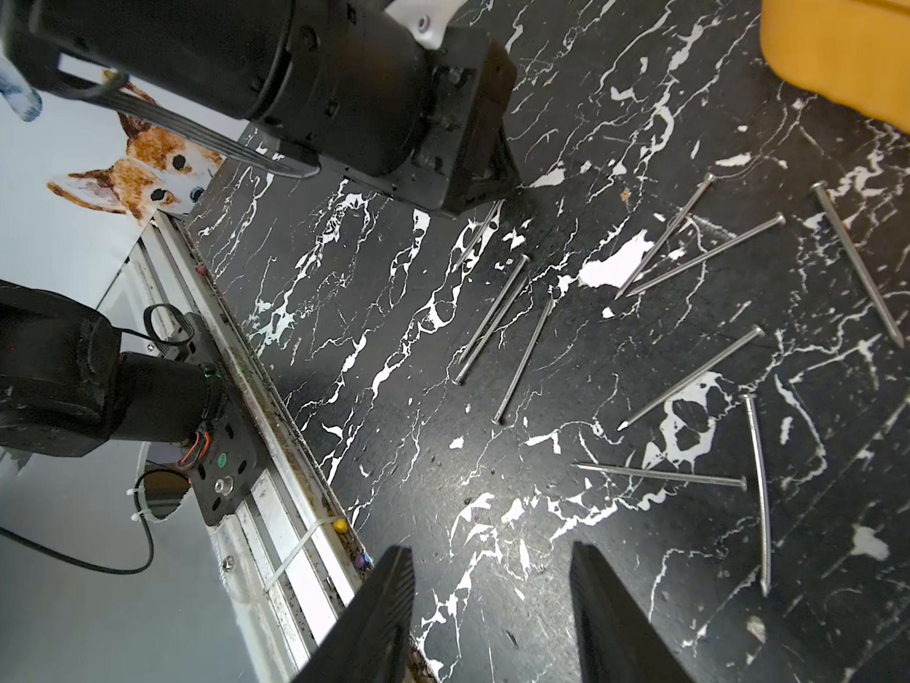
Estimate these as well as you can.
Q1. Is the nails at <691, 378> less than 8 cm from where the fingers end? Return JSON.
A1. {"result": false}

